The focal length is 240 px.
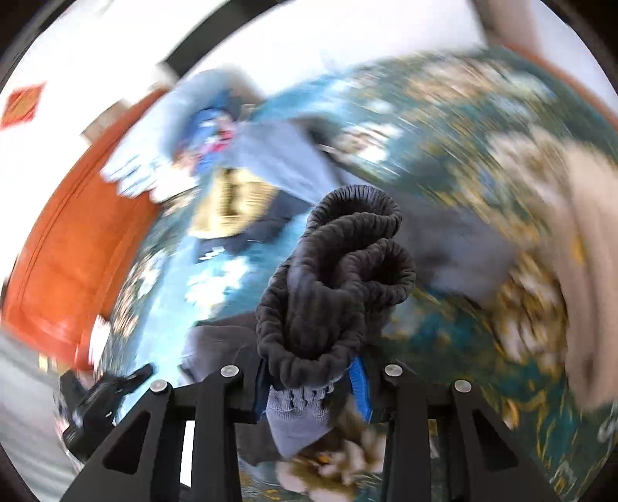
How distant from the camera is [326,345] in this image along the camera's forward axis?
91 millimetres

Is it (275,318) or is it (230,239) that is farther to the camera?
(230,239)

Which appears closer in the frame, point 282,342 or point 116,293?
point 282,342

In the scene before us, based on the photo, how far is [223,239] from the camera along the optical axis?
473mm

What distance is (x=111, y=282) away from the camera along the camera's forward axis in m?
0.858

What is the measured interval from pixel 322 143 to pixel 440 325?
0.460 meters

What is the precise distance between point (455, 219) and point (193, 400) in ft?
1.031

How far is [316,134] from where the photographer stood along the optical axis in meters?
0.526

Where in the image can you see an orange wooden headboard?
(77, 239)

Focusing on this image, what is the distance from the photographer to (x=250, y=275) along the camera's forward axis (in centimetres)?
45.0

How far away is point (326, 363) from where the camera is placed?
8.3 cm

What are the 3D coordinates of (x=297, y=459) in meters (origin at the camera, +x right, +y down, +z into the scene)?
(-0.014, 0.237, 0.220)

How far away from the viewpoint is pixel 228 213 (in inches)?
18.76

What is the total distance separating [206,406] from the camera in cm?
6.0

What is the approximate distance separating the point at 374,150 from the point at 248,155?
266mm

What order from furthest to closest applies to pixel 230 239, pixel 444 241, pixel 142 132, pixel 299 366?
pixel 142 132, pixel 230 239, pixel 444 241, pixel 299 366

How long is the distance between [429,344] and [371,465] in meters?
0.154

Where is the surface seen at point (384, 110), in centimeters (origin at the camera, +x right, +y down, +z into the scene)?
(20.9, -42.6, 52.4)
